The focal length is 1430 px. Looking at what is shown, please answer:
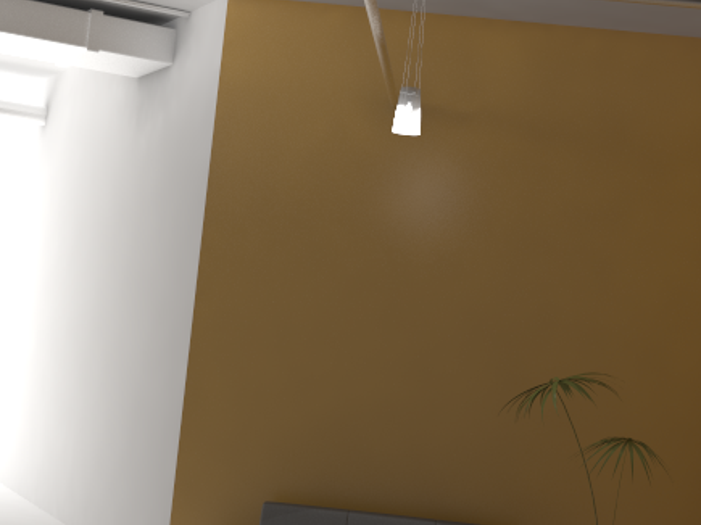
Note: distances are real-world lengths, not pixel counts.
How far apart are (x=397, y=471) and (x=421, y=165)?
7.53 feet

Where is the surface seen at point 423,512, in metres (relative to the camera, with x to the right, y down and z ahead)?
(0.54, 1.86, 10.58)

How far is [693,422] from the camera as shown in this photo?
413 inches

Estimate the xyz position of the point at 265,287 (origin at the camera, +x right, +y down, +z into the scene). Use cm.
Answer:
(-64, 19, 1076)

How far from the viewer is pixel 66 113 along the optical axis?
15.0 meters

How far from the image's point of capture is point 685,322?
10523 millimetres

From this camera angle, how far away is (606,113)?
1066 cm

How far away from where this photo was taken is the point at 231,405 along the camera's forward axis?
35.2ft

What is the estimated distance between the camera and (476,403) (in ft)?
34.8

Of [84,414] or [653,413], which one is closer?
[653,413]

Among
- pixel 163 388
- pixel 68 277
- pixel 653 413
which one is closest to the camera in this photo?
pixel 653 413

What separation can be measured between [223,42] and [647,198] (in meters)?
3.40

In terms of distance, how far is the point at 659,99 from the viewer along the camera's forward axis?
10630 millimetres

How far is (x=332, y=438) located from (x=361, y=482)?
388mm

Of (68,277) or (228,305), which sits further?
(68,277)

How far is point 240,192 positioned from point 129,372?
2.15m

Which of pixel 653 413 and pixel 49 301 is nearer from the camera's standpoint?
pixel 653 413

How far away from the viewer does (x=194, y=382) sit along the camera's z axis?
10757 millimetres

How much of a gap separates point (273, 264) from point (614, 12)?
10.2 ft

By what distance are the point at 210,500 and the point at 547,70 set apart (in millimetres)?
4091

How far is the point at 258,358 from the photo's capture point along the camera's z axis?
1073 centimetres

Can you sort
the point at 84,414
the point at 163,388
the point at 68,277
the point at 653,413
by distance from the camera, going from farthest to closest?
the point at 68,277 > the point at 84,414 > the point at 163,388 > the point at 653,413

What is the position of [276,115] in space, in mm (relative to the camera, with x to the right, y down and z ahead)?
(-560, -1114, 10826)
